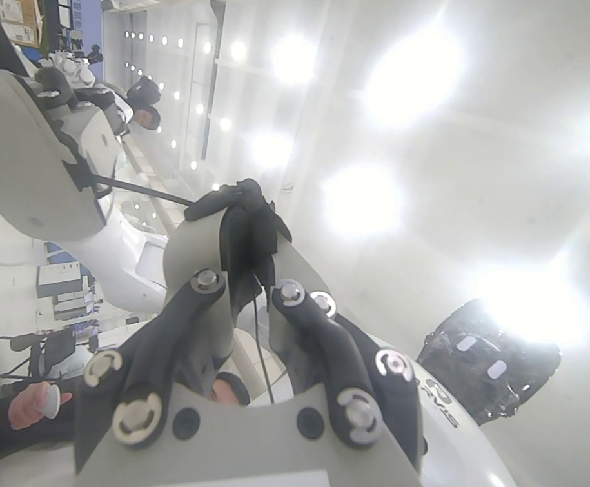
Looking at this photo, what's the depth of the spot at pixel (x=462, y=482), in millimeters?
322
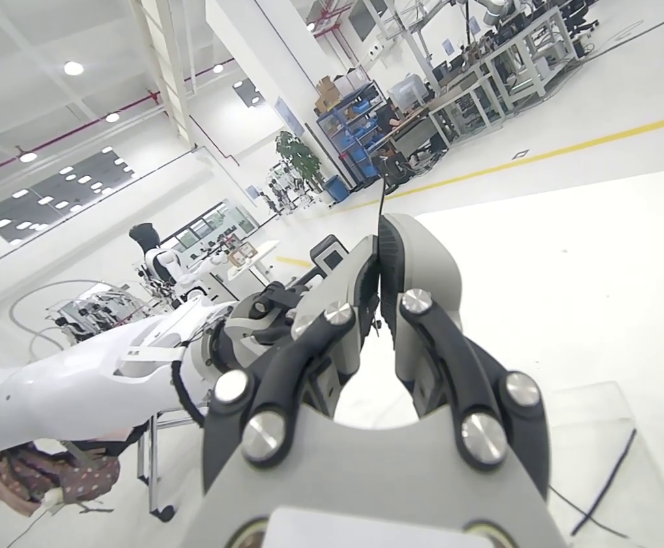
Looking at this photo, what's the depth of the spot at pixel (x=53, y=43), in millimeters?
4525
